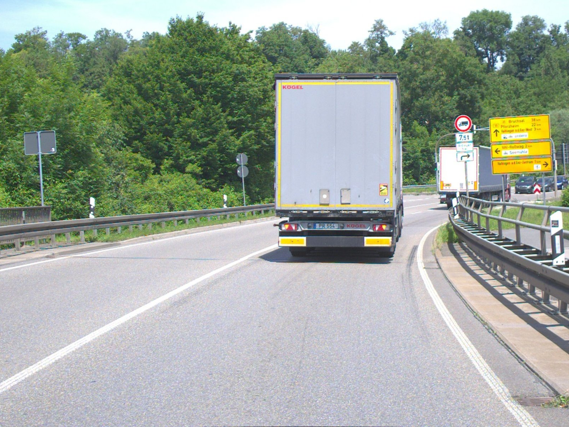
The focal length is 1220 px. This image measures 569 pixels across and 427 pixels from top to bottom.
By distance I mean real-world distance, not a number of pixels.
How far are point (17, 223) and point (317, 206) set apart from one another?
8.69 metres

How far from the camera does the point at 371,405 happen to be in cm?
869

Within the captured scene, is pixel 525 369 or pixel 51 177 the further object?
pixel 51 177

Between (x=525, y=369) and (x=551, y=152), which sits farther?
(x=551, y=152)

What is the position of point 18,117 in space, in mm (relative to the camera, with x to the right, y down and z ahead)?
(-8534, -3061, 39191)

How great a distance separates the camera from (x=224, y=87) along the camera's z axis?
65.2 metres

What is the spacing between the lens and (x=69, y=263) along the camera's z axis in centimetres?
2468

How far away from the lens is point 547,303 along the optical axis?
15194 millimetres

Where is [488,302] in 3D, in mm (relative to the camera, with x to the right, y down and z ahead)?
(2683, 1157, 15996)

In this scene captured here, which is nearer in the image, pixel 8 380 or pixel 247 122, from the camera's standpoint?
pixel 8 380

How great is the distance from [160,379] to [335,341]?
9.16 ft

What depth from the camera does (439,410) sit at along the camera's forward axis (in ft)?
28.0

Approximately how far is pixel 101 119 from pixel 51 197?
4.90 m

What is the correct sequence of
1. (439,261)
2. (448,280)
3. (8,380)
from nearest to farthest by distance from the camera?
(8,380), (448,280), (439,261)

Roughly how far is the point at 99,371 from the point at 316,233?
1516cm

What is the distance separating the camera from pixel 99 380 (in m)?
9.79

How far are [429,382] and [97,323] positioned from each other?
212 inches

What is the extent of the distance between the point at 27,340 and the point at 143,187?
35.1 meters

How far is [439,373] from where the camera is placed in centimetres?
1019

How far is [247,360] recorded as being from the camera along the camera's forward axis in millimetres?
10978

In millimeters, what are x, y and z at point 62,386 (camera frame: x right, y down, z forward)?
(-1736, 1342, 9535)

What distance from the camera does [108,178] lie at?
1655 inches

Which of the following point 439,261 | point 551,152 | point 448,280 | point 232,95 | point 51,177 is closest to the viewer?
point 448,280
